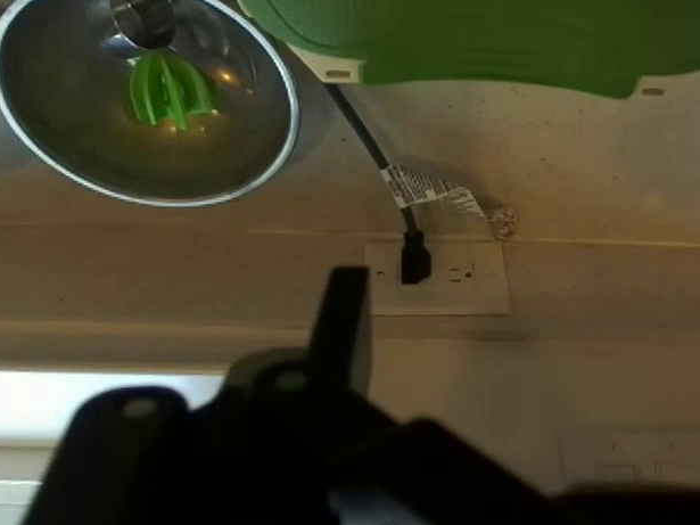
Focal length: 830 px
1. camera to the spot at pixel (566, 278) distance pls
Report lengths in centimetres.
76.2
2. How far is it from the spot at pixel (98, 514) over to the spot at pixel (191, 189)? Report lengths in centimetres.
54.8
3. Say the depth of the spot at pixel (474, 408). Report lengths in centimetres.
68.5
4. Tell me the distance between the camera and the spot at pixel (64, 81). Report lengths in centimetres.
59.3
5. From the camera, how far is the spot at pixel (31, 239)? Report lengths in centimetres.
75.8
